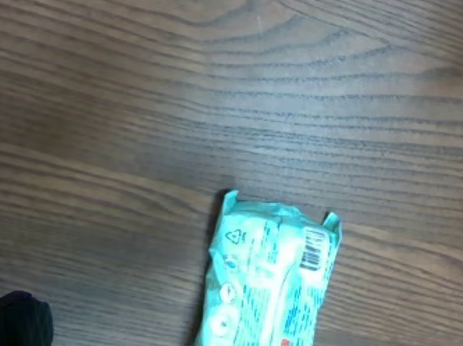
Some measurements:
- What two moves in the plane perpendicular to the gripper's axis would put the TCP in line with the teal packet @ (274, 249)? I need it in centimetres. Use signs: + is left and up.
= -0.9, -9.3
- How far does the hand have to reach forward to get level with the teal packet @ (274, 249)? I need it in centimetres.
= 14.7
